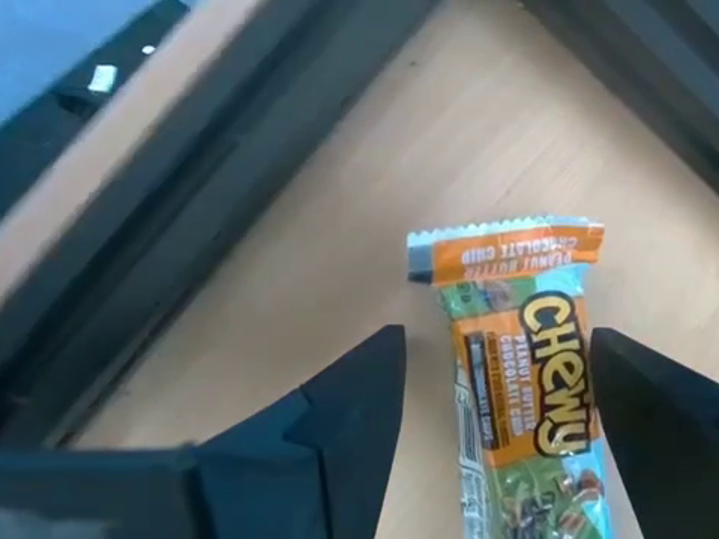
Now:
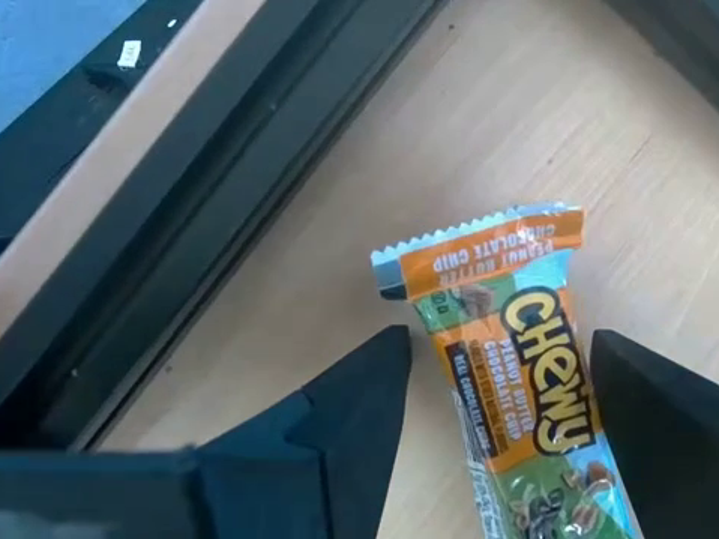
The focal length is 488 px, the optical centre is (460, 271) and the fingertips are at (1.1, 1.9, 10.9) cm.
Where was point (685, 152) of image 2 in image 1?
[635, 184]
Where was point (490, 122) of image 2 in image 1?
[453, 151]
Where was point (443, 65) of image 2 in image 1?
[406, 97]
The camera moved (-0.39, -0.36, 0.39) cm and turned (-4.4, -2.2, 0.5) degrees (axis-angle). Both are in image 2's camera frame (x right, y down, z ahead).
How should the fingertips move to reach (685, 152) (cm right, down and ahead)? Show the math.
Same point in image 1: (635, 184)
Lens distortion: small
Corrected for the turn = (635, 184) rotated by (4.4, 2.2, -0.5) degrees = (659, 141)
Shift in x = 659 - 685 = -26 px
Pixels from centre = 659 - 460 = 199 px
Depth = (focal length × move right - pixels from centre × move ahead) / shift = (488 × (-0.39) - 199 × 0.39) / (-26) = (-190.32 - 77.61) / (-26) = -267.93 / (-26) = 10.3 cm
Right of the camera = (x - centre x) × depth / focal length = (685 - 460) × 10.3 / 488 = 4.7 cm
Down from the camera = (y - centre y) × depth / focal length = (152 - 271) × 10.3 / 488 = -2.5 cm
From the fingertips = (right, down, depth) - fingertips = (4.7, -2.5, 10.3) - (1.1, 1.9, 10.9) = (3.6, -4.4, -0.6) cm
Between the fingers? no
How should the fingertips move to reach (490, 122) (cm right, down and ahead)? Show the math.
Same point in image 1: (453, 151)
Lens distortion: small
Corrected for the turn = (453, 151) rotated by (4.4, 2.2, -0.5) degrees = (471, 110)
Shift in x = 471 - 490 = -19 px
Pixels from centre = 471 - 460 = 11 px
Depth = (focal length × move right - pixels from centre × move ahead) / shift = (488 × (-0.39) - 11 × 0.39) / (-19) = (-190.32 - 4.29) / (-19) = -194.61 / (-19) = 10.2 cm
Right of the camera = (x - centre x) × depth / focal length = (490 - 460) × 10.2 / 488 = 0.6 cm
Down from the camera = (y - centre y) × depth / focal length = (122 - 271) × 10.2 / 488 = -3.1 cm
From the fingertips = (right, down, depth) - fingertips = (0.6, -3.1, 10.2) - (1.1, 1.9, 10.9) = (-0.5, -5.0, -0.7) cm
Between the fingers? no
